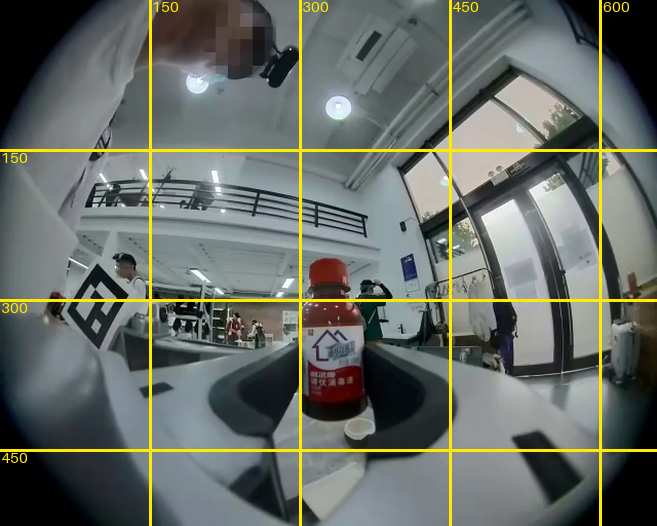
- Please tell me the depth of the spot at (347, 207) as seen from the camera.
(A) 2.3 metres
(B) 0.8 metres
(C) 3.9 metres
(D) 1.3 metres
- (C) 3.9 metres
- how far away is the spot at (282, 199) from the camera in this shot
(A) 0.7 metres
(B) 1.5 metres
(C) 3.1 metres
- (C) 3.1 metres
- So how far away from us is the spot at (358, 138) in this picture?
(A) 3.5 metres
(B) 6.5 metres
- (A) 3.5 metres
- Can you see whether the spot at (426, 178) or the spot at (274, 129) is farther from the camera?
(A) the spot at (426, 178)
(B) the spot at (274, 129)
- (B) the spot at (274, 129)
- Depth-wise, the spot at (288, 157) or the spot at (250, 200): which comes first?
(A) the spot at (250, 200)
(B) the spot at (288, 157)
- (A) the spot at (250, 200)
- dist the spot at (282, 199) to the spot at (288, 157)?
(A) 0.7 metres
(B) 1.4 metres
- (B) 1.4 metres
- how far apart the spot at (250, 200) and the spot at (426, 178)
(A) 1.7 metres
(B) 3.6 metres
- (B) 3.6 metres
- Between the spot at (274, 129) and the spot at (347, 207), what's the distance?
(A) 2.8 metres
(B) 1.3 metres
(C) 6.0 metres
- (A) 2.8 metres
